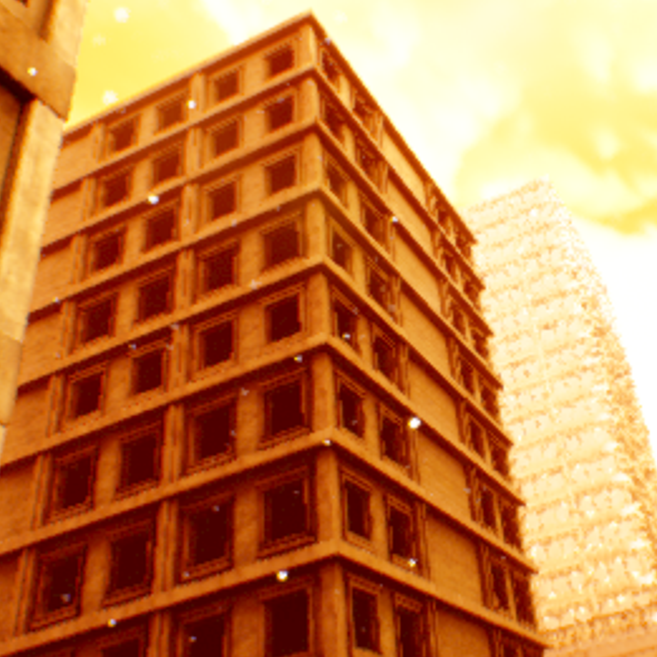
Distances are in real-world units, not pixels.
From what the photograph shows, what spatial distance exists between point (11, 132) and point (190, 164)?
24438 millimetres

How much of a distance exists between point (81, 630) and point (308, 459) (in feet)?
24.3

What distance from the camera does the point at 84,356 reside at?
94.6ft

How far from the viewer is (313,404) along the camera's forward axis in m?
22.9

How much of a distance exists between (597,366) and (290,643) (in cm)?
5460

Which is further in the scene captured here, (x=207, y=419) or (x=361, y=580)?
(x=207, y=419)

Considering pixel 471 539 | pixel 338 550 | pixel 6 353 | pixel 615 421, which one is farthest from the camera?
pixel 615 421

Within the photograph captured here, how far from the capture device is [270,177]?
95.4ft

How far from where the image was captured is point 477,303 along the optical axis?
130ft

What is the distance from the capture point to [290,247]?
29.0 m

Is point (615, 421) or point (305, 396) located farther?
point (615, 421)

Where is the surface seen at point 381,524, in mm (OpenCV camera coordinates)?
(1667, 5574, 22946)

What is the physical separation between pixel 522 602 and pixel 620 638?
25.4 metres

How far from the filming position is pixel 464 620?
25.5 m

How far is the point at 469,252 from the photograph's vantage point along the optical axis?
41.9 meters

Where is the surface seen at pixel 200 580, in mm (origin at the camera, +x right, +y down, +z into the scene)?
(-3083, 6593, 22174)

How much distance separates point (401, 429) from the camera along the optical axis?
86.0 feet

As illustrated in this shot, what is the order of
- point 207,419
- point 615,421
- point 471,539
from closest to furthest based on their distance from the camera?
1. point 207,419
2. point 471,539
3. point 615,421

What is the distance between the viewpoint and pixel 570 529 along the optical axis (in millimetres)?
66091

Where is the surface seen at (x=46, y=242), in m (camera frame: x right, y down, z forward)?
(-10.05, -3.18, 33.52)

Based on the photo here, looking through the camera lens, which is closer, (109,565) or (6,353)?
(6,353)

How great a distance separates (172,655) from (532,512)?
53.0 meters

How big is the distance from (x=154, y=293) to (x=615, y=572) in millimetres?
48176
